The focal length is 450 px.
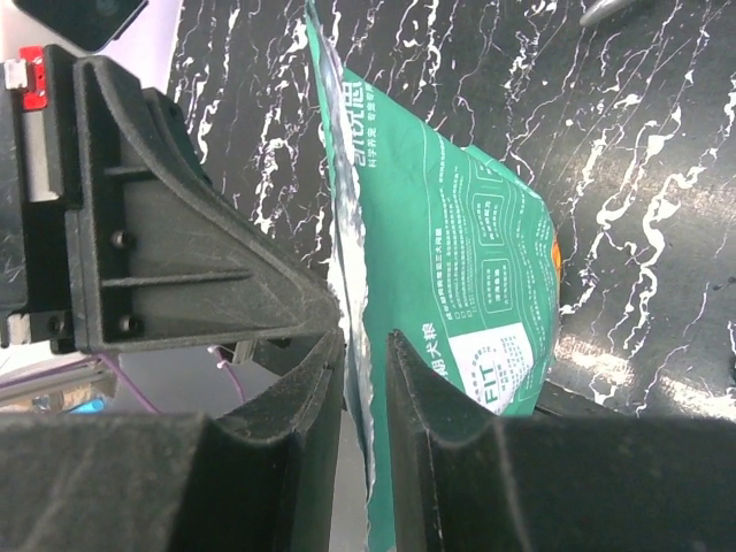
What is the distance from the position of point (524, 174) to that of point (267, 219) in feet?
1.147

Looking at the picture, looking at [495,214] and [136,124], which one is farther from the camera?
[495,214]

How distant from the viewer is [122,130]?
0.148 meters

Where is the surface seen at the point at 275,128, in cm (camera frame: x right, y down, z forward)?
(-12.8, -21.0, 62.0)

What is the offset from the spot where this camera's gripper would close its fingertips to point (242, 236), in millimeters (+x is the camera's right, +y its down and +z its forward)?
(-43, -35, 9)

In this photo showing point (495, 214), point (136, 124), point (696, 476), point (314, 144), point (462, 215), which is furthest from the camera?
point (314, 144)

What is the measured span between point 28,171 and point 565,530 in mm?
172

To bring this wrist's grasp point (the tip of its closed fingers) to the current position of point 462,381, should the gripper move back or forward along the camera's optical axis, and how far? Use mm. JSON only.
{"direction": "forward", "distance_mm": 72}

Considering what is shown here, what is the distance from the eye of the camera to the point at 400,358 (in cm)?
11.4

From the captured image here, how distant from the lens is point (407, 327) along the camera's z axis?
19.8 cm

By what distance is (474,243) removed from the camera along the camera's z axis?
0.241 metres

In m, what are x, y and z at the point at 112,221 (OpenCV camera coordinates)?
(-0.088, -0.020, 0.153)

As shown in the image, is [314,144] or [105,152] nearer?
[105,152]

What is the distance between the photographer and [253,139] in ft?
2.094

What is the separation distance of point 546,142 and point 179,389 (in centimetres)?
66.1

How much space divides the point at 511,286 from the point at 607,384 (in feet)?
0.877

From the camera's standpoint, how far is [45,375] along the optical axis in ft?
2.534

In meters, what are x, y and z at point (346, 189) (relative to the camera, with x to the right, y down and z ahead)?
(-0.008, -0.033, 0.165)

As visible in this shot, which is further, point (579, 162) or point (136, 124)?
point (579, 162)

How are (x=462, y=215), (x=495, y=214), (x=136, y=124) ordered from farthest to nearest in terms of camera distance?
(x=495, y=214)
(x=462, y=215)
(x=136, y=124)

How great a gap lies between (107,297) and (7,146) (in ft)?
0.179

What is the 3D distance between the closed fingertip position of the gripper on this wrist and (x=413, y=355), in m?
0.035

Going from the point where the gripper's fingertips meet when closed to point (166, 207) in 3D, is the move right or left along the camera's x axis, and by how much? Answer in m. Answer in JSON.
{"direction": "left", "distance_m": 0.070}

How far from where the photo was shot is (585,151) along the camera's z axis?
1.462 feet

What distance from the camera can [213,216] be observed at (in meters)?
0.156

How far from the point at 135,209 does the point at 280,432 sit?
0.124 metres

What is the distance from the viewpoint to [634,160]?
42.7 cm
